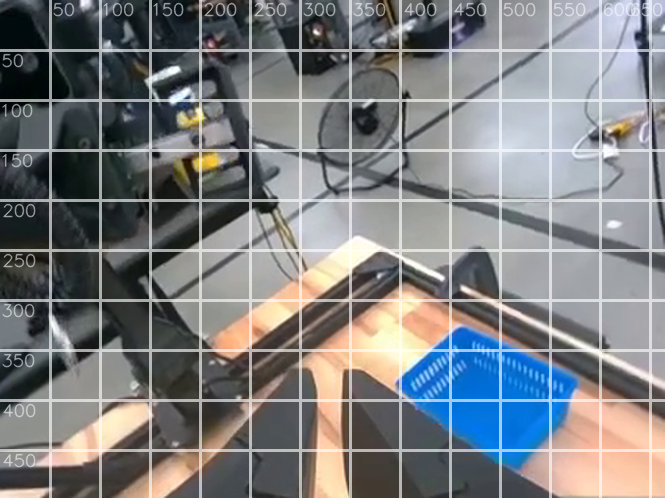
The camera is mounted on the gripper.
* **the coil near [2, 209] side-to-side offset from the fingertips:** left 10.0 centimetres
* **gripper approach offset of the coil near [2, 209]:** 7.5 centimetres
